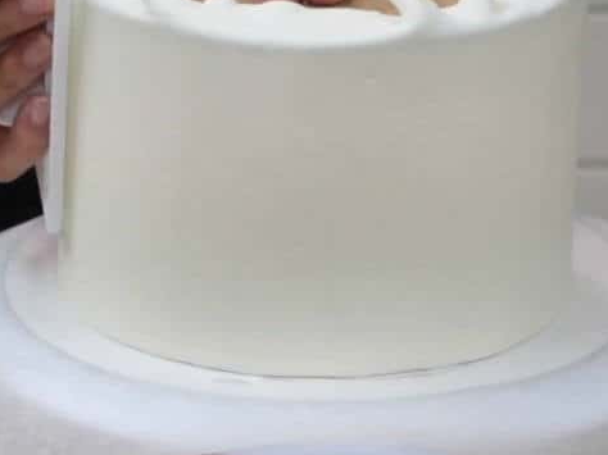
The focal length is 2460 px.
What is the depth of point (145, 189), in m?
0.97
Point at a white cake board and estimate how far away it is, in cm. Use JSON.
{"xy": [522, 360], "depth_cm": 98.8}
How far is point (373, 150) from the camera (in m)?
0.94
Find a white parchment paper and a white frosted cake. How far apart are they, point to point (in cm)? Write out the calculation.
White parchment paper: pixel (36, 419), depth ≈ 95.1 cm
White frosted cake: pixel (326, 159), depth ≈ 93.7 cm
Offset across the image ≈ 15.0 cm
Depth offset = 95.1 − 93.7 = 1.4 cm
Total distance = √(offset across the image² + depth offset²) = √(15.0² + 1.4²) = 15.1 cm
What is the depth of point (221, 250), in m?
0.96
